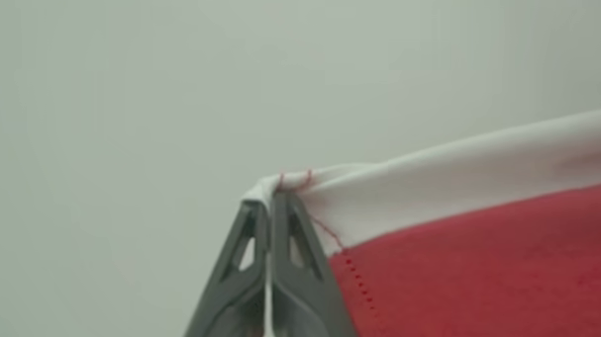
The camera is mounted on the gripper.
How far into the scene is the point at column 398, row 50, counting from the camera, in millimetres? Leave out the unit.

616

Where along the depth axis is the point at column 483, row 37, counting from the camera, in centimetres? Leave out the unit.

62.5

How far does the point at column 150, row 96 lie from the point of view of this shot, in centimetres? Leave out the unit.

58.9

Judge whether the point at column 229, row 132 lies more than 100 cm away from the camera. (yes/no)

No.

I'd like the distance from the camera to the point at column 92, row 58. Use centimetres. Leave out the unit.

58.9

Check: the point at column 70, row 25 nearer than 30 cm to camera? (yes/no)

No.

